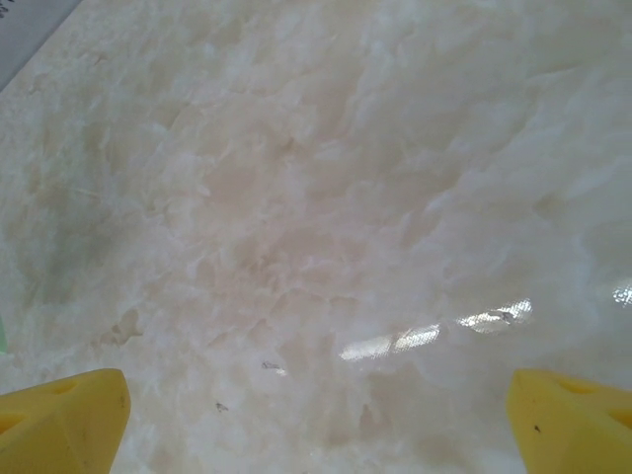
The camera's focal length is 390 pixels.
(1) For this image, is the spot at pixel (368, 231) less than 58 cm away from the camera? (Y/N)
Solution: Y.
(2) How far does the camera sit from the spot at pixel (27, 250)? A rough figure will do.
Solution: Roughly 44 cm.
(3) Say how far the spot at pixel (89, 180) is from the spot at pixel (19, 340). A rough figure will do.
Solution: Roughly 20 cm.
